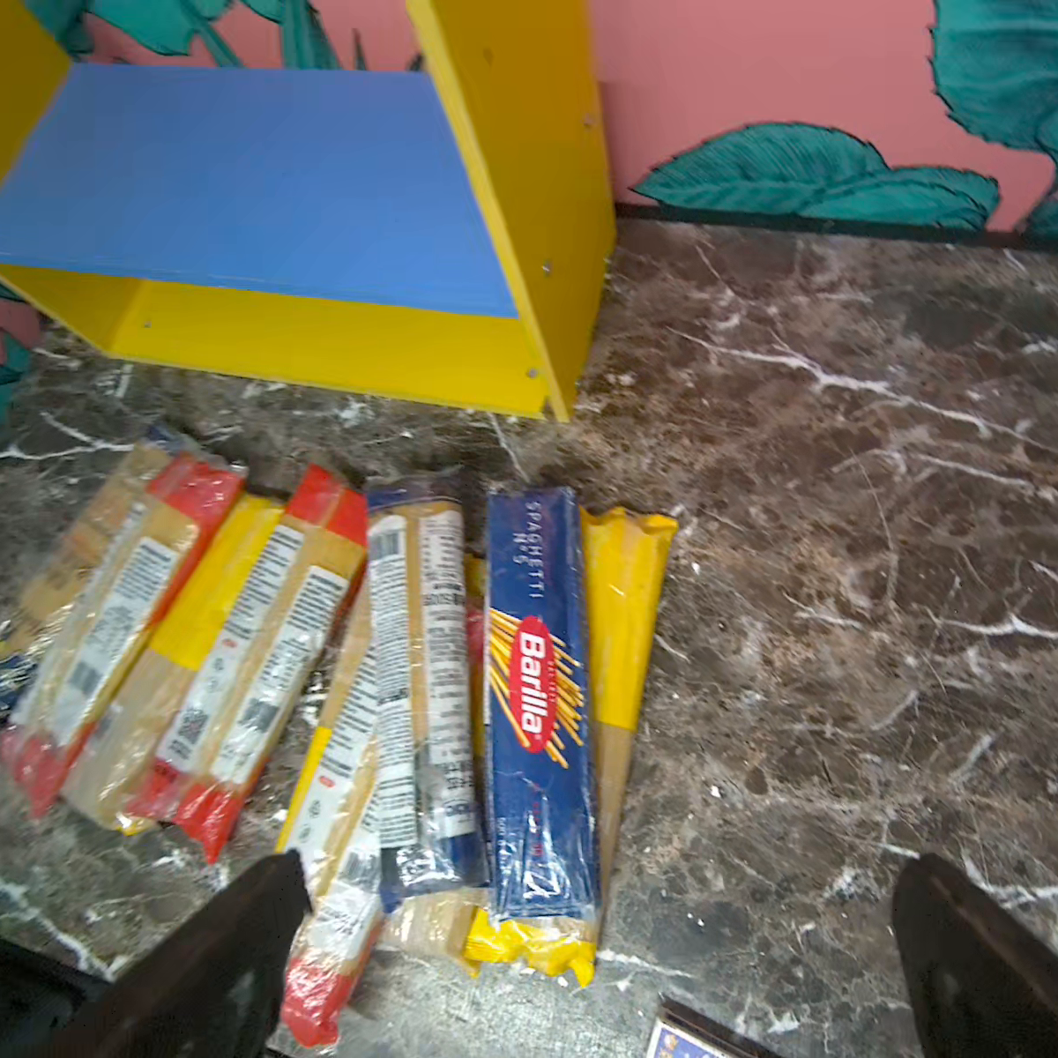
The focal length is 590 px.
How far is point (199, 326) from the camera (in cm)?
61.5
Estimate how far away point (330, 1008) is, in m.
0.386
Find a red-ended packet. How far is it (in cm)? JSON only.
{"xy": [159, 545], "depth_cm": 49.4}
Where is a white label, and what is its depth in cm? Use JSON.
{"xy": [206, 692], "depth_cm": 46.7}
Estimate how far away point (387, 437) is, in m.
0.556
